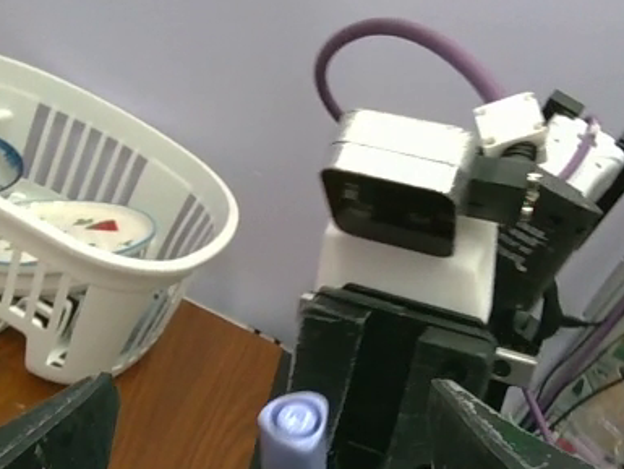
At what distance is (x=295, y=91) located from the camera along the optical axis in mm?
742

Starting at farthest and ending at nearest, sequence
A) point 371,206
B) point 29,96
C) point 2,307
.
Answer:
point 29,96 → point 2,307 → point 371,206

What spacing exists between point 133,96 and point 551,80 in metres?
0.479

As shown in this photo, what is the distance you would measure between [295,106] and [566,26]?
301 millimetres

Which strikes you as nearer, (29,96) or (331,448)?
(331,448)

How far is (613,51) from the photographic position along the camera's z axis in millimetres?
685

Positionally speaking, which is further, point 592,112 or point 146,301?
point 592,112

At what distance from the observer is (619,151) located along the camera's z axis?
1.543 feet

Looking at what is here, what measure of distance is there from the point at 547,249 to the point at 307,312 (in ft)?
0.366

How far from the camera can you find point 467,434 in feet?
0.361

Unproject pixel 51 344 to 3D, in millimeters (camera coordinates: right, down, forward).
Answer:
(-220, 93, 523)

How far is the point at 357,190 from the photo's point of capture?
0.187 metres

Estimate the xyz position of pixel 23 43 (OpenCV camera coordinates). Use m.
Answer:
(-0.344, -0.227, 0.764)

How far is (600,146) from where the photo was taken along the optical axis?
0.469 meters

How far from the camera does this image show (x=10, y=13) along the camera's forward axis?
29.72 inches

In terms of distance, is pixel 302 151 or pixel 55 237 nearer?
pixel 55 237

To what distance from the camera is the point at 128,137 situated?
0.766 m

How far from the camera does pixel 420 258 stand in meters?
0.207

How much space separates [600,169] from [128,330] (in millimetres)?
396

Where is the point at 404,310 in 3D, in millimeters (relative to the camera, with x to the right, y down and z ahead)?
(29, 25, 202)

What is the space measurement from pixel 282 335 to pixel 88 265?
1.376 feet

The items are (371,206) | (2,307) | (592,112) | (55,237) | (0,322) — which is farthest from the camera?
(592,112)

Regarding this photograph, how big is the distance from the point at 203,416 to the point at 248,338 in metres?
0.172
